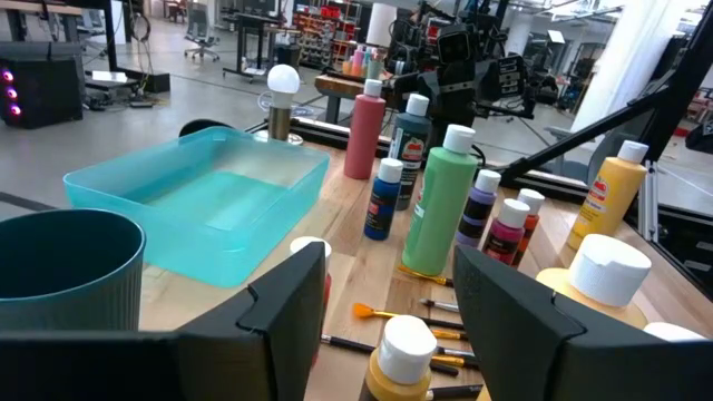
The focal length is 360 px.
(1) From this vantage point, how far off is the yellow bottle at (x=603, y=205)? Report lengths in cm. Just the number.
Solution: 51.4
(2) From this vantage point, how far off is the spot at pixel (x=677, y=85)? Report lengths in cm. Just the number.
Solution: 66.6
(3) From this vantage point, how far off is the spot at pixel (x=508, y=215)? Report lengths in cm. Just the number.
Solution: 38.4
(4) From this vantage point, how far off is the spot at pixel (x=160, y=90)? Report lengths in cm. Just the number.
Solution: 348.6
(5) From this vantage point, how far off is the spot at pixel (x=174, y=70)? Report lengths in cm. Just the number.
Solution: 406.8
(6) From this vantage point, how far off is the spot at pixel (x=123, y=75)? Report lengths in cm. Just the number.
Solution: 320.3
